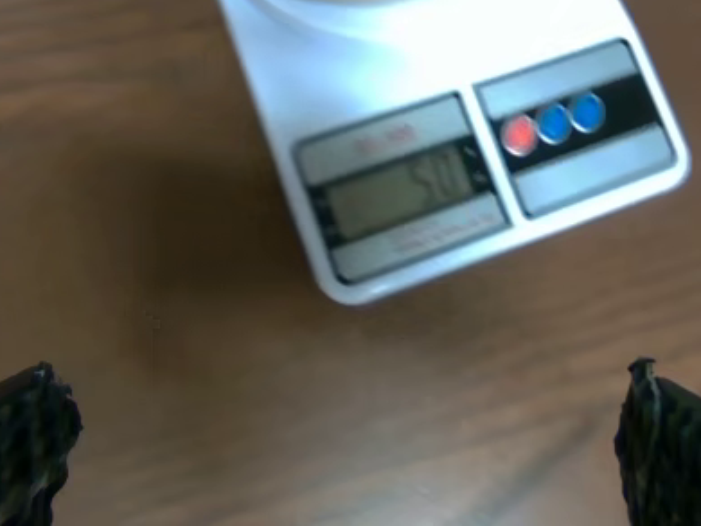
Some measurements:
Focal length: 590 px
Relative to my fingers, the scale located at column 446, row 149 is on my right.
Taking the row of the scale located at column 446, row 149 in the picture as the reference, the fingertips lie below it.
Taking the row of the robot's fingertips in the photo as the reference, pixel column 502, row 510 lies below it.
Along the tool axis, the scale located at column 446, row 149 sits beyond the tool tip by 135 millimeters.
